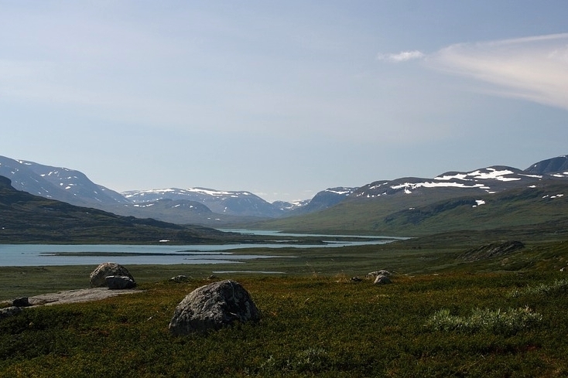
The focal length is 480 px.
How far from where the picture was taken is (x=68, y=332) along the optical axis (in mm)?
24422

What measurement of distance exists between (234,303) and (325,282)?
59.4ft

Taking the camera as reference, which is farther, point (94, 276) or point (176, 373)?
point (94, 276)

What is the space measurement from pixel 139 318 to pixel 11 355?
686cm

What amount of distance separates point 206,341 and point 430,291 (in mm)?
17235

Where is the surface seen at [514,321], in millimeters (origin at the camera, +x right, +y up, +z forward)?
(9941, -5695, 20547)

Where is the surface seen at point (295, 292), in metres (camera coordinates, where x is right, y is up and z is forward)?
(0.84, -7.75, 35.69)

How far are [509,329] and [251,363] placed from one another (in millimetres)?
10880

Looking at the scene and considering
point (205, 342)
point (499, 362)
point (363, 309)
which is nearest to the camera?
point (499, 362)

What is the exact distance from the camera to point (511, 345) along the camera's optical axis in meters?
18.5

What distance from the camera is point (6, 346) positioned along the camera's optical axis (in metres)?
22.6

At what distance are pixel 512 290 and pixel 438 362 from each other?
13511 mm

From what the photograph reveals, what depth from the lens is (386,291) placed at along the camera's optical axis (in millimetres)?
33125

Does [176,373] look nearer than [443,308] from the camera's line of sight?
Yes

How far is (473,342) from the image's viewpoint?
18.9 metres

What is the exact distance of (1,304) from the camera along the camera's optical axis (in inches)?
1415

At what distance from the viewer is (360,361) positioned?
704 inches

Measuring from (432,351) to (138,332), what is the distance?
14.3m

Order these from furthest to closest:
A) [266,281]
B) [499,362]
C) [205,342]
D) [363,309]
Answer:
1. [266,281]
2. [363,309]
3. [205,342]
4. [499,362]

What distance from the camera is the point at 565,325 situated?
1992cm

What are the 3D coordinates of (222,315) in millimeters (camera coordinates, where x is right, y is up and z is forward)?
(-3018, -6226, 23422)

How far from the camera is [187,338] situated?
22.5 meters
